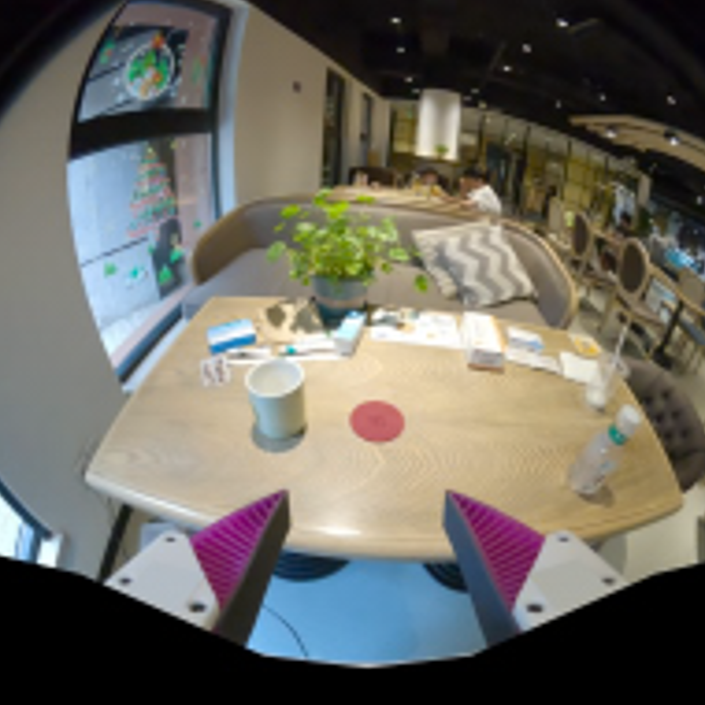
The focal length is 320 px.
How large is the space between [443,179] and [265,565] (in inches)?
173.53

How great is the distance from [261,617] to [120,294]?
1.353 meters

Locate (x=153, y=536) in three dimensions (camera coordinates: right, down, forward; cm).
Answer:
(-68.8, 60.3, 80.6)

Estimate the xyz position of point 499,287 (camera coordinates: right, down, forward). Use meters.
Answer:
(0.667, -0.308, 1.366)

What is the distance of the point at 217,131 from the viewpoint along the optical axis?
4.828 ft

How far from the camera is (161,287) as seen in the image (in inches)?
55.95

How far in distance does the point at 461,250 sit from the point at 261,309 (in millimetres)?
1062

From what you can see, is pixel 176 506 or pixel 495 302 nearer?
pixel 176 506

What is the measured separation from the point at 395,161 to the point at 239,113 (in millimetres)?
3638

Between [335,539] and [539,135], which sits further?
[539,135]

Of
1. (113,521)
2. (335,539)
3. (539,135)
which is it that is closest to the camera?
(335,539)

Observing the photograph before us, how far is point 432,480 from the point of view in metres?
0.432

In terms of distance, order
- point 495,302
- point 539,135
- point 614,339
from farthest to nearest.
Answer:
point 539,135
point 614,339
point 495,302

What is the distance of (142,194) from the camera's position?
110.7 centimetres

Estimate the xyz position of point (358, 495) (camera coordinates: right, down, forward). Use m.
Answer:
(0.006, 0.193, 0.412)

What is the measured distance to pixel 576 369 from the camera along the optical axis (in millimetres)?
666

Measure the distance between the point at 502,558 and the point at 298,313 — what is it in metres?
0.700

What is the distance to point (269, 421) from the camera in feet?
1.506

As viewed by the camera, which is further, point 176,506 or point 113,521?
point 113,521

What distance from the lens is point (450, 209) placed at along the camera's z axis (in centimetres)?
161.1

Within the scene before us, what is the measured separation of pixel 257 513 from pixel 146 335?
4.972 ft

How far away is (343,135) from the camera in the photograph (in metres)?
3.896

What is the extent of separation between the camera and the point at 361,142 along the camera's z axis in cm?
470.8
